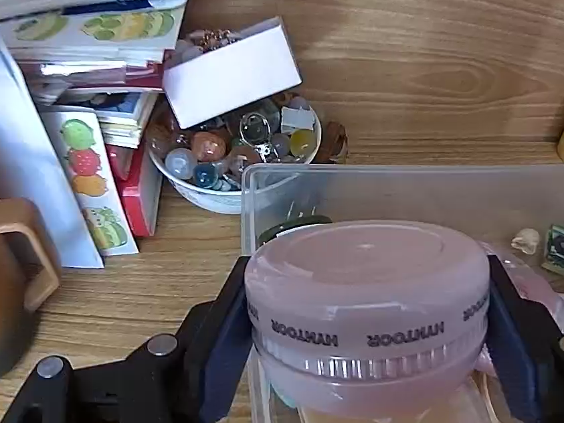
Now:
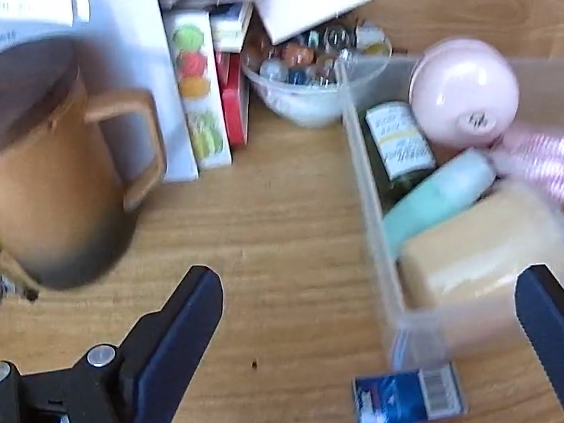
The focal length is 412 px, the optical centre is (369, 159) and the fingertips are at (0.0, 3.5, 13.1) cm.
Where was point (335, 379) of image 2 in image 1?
out of view
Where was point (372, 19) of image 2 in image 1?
[305, 91]
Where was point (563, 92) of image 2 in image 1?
[507, 197]
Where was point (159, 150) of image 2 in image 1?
[49, 261]
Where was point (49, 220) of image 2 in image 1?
out of view
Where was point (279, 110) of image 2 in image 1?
[190, 199]
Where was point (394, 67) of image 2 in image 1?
[311, 176]
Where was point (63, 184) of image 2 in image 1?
out of view
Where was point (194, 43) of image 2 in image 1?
[83, 140]
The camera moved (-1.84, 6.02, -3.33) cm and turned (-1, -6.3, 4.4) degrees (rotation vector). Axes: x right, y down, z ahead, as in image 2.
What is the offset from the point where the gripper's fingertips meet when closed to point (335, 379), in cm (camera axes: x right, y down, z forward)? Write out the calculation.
Same point in image 1: out of view, so can't triangulate
Depth: about 17.0 cm
Right of the camera: about -1.6 cm
Down from the camera: about 10.1 cm
Offset = (right, down, depth) - fingertips = (-1.6, 10.1, 17.0) - (0.0, 3.5, 13.1) = (-1.6, 6.6, 3.9) cm
Between the fingers? no
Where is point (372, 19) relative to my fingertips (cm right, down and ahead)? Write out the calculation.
Same point in image 1: (305, 91)
Lens distortion: small
With the camera's turn undone = (305, 91) rotated by (1, 6.3, -4.4) degrees = (345, 88)
Disparity in y = 88 - 19 = 69 px
Pixels from centre = 88 - 159 = -71 px
Depth = (focal length * move down - pixels from centre * move ahead) / disparity = (412 * 6.02 - (-71) * (-3.33)) / 69 = (2480.24 - 236.43) / 69 = 2243.81 / 69 = 32.5 cm
Right of the camera: about 0.2 cm
Down from the camera: about -11.6 cm
Offset = (right, down, depth) - fingertips = (0.2, -11.6, 32.5) - (0.0, 3.5, 13.1) = (0.2, -15.1, 19.4) cm
Between the fingers? no
